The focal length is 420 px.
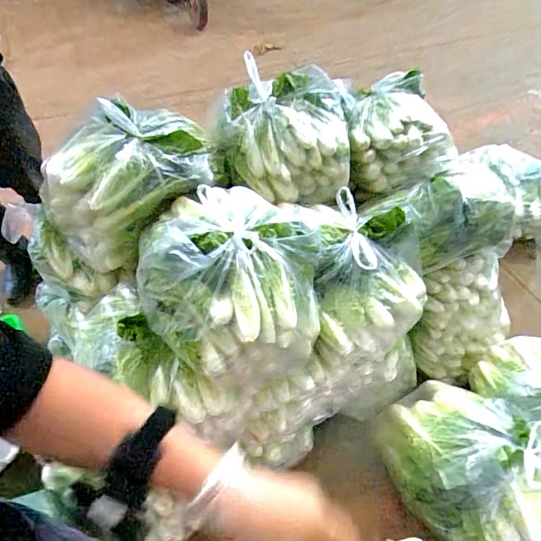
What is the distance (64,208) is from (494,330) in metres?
1.264

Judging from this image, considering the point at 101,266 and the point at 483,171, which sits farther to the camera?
the point at 483,171

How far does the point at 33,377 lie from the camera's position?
0.356 metres

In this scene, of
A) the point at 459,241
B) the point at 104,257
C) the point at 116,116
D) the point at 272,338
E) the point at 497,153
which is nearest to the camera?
the point at 272,338

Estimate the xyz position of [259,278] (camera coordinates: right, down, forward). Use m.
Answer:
(-0.021, 0.015, 0.799)

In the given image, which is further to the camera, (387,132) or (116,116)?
(387,132)

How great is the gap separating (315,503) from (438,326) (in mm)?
1055

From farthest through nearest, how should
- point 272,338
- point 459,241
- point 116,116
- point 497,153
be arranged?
point 497,153, point 459,241, point 116,116, point 272,338

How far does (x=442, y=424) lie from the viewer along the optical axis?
41.20 inches

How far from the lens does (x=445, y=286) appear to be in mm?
1250

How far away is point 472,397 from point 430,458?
0.787 ft

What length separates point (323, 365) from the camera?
39.48 inches

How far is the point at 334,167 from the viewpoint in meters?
1.134

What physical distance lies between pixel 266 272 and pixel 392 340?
41.1 cm

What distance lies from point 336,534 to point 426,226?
0.945 meters

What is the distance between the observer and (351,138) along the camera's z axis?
1235 mm

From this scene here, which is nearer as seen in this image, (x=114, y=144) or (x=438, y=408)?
(x=114, y=144)

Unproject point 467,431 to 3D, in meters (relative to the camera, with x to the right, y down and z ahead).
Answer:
(0.469, 0.382, 1.005)

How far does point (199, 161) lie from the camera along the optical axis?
979 mm

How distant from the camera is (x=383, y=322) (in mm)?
980

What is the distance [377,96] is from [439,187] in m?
0.367

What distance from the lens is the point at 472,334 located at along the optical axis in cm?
131.6

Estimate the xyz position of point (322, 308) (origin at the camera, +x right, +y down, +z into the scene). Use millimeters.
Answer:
(121, 89, 993)
